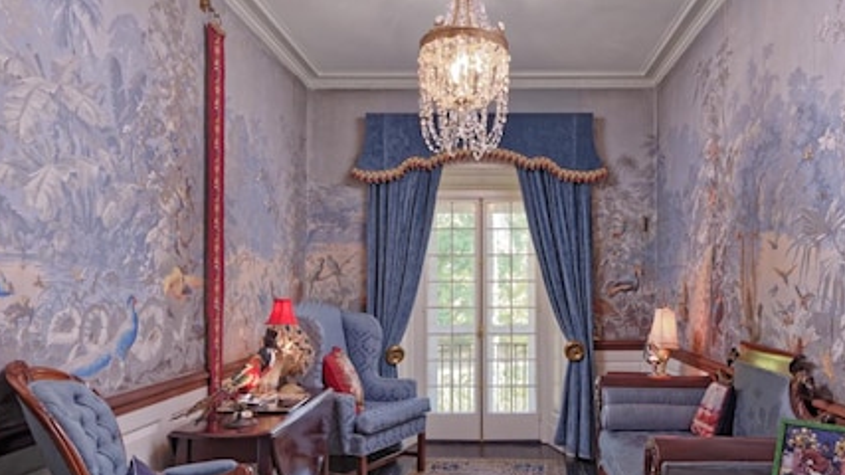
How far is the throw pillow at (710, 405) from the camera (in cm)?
359.0
